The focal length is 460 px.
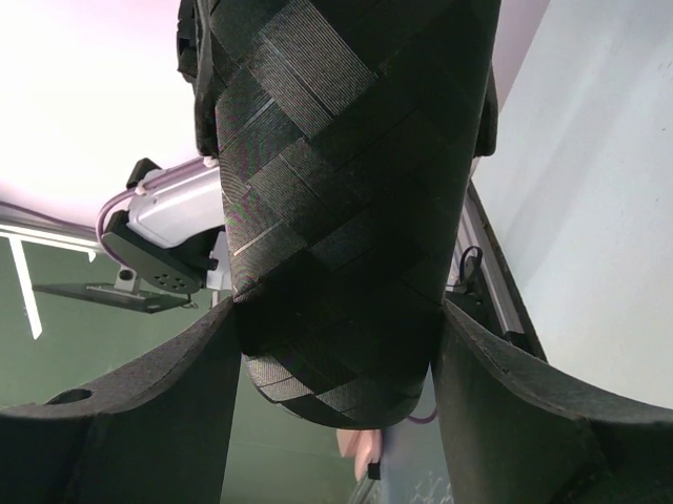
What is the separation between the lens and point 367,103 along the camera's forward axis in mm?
95

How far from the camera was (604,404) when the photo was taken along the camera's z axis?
0.214 feet

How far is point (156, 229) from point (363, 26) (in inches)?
14.70

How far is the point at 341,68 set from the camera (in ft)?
0.31

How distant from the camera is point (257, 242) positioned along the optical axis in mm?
116

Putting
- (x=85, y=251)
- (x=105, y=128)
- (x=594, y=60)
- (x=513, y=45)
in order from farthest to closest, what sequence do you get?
(x=85, y=251) → (x=105, y=128) → (x=513, y=45) → (x=594, y=60)

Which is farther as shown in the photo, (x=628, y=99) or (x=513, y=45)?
(x=513, y=45)

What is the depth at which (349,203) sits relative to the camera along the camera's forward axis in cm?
10.5

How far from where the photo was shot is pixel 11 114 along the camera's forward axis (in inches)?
30.26

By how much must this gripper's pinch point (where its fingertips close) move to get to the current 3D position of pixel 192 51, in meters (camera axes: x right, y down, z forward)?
(-0.079, -0.126, 0.098)

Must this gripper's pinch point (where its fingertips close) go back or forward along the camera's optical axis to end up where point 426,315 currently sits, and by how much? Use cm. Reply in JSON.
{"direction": "back", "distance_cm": 2.7}

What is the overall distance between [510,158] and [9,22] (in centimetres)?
75.4

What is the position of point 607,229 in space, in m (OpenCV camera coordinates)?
(0.231, -0.019, 0.381)

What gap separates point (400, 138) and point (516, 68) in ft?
2.23

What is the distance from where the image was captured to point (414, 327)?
0.12 m

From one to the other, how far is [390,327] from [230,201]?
53mm

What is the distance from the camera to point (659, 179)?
0.34 metres

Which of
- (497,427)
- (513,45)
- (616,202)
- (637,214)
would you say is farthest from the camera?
(513,45)

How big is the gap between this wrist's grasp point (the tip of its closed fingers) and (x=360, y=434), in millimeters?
897

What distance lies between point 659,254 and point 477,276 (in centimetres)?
28.6

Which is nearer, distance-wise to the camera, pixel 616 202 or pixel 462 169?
pixel 462 169

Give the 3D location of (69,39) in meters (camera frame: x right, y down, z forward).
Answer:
(-0.404, -0.323, 0.686)

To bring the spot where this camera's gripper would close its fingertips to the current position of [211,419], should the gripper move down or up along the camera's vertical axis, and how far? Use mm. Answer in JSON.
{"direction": "down", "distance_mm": 22}

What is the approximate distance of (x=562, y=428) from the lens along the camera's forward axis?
60 millimetres

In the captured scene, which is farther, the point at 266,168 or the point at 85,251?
the point at 85,251

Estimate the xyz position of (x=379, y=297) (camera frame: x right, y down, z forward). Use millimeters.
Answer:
(11, 12, 116)

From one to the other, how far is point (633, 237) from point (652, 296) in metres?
0.05
